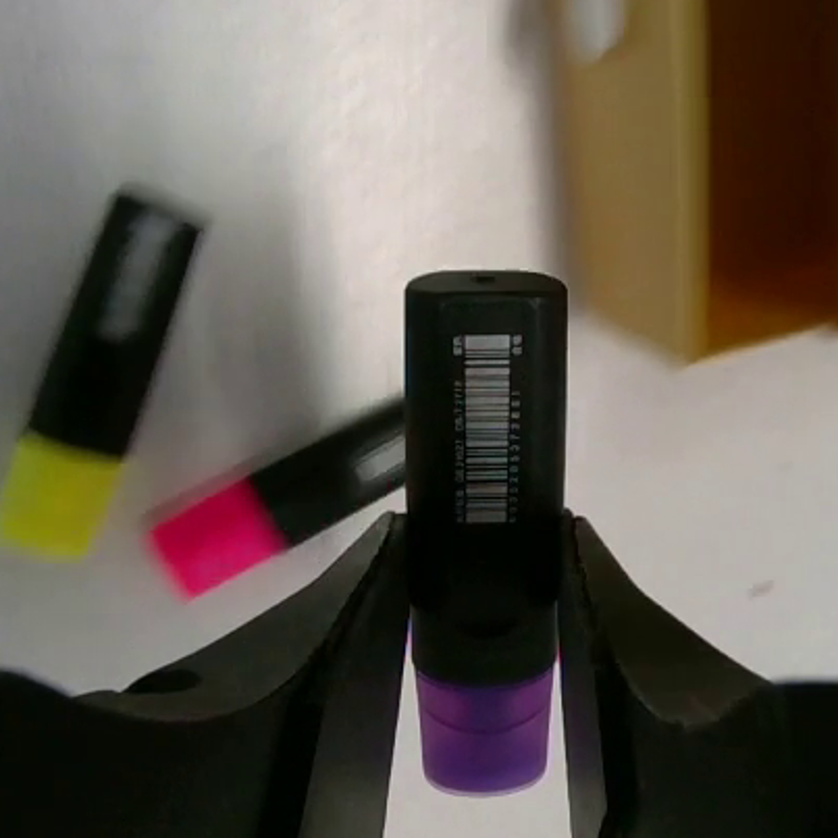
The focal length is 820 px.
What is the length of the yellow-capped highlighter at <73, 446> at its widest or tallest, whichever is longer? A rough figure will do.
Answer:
10 cm
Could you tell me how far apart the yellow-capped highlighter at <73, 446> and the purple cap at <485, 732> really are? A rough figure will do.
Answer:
15 cm
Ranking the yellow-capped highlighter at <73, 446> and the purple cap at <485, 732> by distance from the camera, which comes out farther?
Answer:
the yellow-capped highlighter
